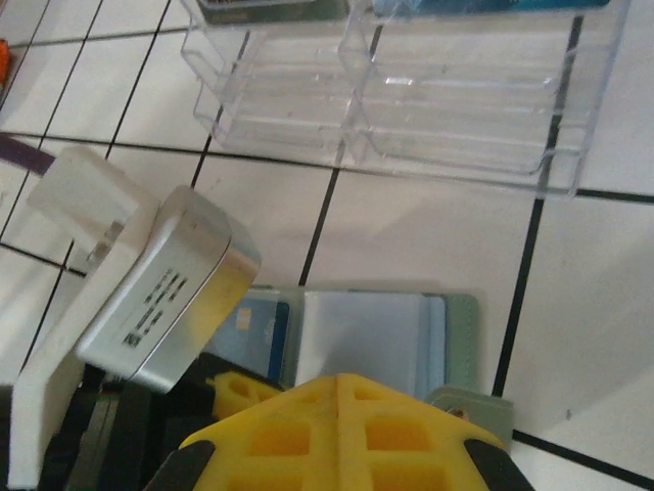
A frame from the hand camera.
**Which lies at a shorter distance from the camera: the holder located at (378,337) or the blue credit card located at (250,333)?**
holder

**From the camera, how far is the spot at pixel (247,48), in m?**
0.273

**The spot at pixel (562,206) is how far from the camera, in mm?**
166

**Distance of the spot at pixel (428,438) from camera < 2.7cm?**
no

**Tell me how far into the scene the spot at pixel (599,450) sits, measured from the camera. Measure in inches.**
5.5

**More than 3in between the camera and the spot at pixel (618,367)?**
yes

